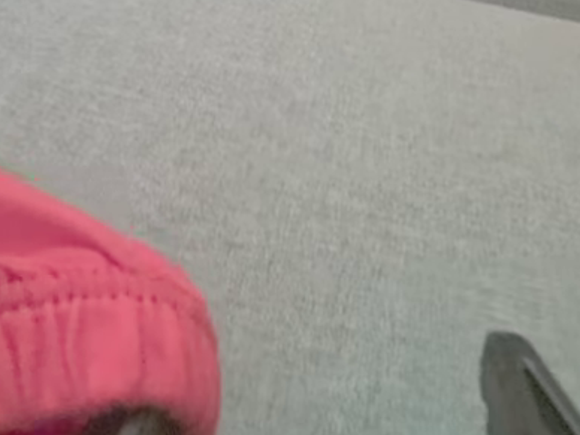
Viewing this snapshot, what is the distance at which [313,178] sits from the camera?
0.212m

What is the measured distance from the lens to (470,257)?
193 mm

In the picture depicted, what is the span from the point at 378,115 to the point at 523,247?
0.069 m

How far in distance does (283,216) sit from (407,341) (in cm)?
5.0

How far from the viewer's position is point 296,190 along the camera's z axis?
20.7cm

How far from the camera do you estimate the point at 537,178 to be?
22.6cm

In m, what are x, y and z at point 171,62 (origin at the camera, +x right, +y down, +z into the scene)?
(-0.039, -0.051, 0.254)

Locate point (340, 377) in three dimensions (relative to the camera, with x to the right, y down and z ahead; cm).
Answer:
(1.1, 3.5, 15.9)

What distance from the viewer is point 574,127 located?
0.254m

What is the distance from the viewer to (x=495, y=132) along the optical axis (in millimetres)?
243

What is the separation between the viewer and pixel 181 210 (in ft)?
0.642

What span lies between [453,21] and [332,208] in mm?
152

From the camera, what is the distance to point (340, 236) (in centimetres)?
19.4

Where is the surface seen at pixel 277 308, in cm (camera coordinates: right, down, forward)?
(-0.3, 2.2, 17.2)

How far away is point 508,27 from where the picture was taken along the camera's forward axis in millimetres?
322
